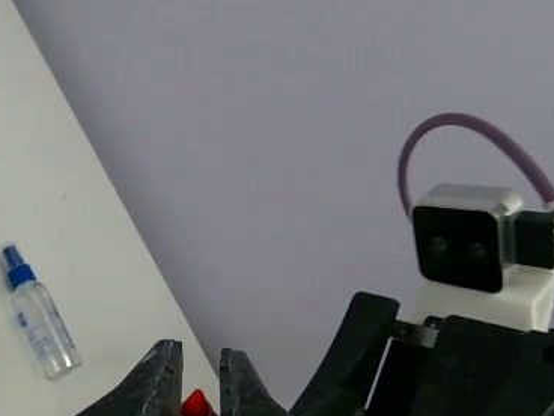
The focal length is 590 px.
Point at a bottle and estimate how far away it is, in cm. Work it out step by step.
Position in the image: (36, 314)
Edge pixels: (3, 247), (66, 373)
Apparent size = √((66 - 3)² + (373 - 247)²) = 141 px
True size ≈ 12.9 cm
Distance from the camera = focal length · true size / apparent size = 590 · 12.9 / 141 = 54.0 cm
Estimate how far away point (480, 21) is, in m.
0.664
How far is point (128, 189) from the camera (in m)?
0.856
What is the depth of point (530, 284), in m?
0.253
